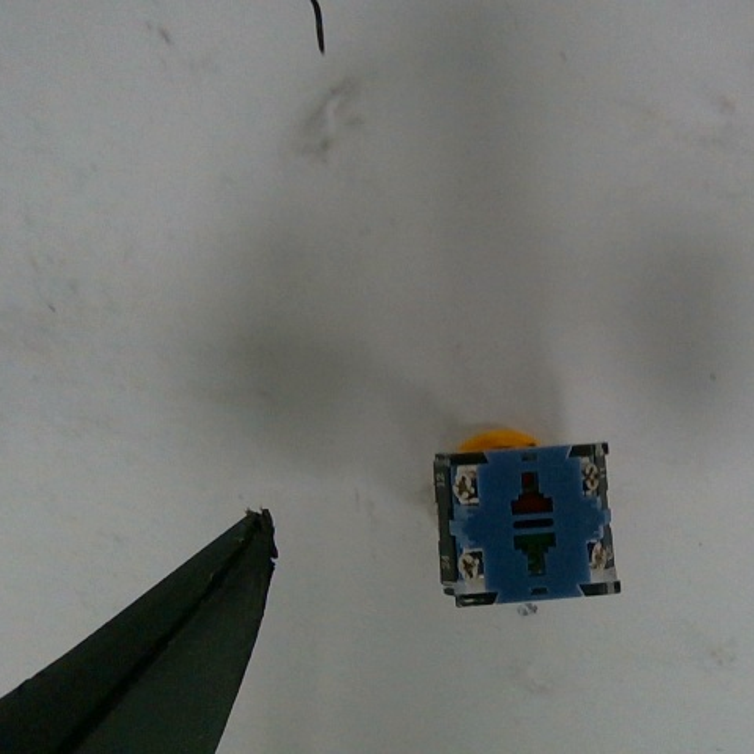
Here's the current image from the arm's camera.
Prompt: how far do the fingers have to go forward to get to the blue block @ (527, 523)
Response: 0.017 m

